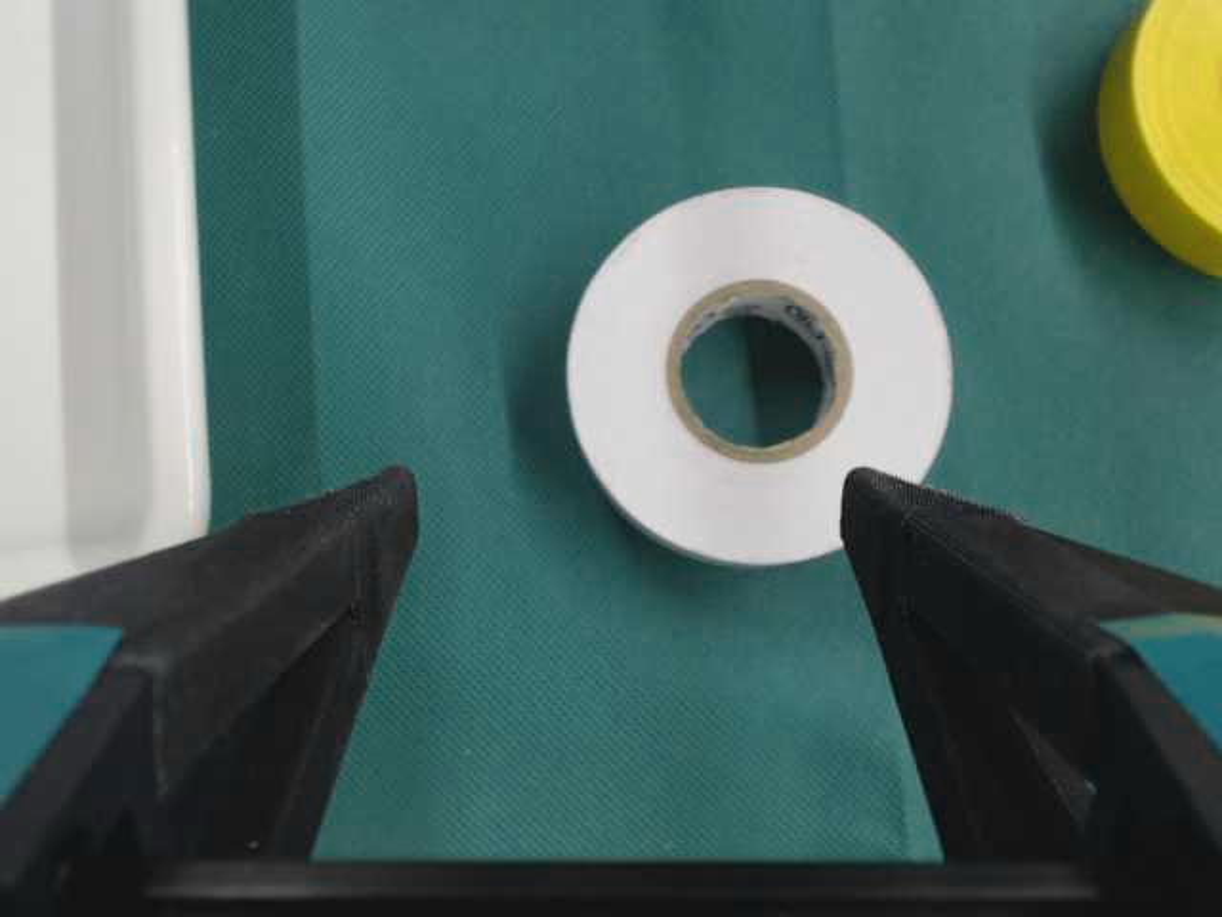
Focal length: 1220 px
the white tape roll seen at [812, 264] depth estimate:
24.1 centimetres
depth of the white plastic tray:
25.1 centimetres
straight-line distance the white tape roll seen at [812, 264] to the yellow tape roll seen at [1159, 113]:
7.9 centimetres
